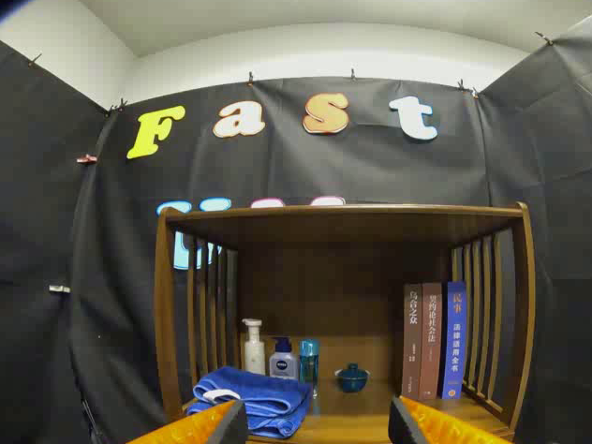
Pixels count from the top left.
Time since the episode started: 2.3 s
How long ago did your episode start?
The episode started 2.3 seconds ago.
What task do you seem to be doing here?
I seem to be handling or tidying items on a wooden shelf, though the exact task isn't clear.
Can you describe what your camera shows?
A wooden shelf unit with slatted sides holds a blue folded towel, some bottles, a small teal pot and three upright books, in front of black sheeting with colourful letters, with gripper fingers at the bottom edge.
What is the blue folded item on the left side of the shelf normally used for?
It looks like a towel, which is normally used for drying or wiping things.
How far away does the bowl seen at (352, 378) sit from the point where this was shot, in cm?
53.8 centimeters from the camera.
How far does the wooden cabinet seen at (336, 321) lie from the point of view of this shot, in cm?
Estimated at 69.7 centimeters.
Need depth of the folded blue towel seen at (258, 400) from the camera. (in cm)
39.2 centimeters.
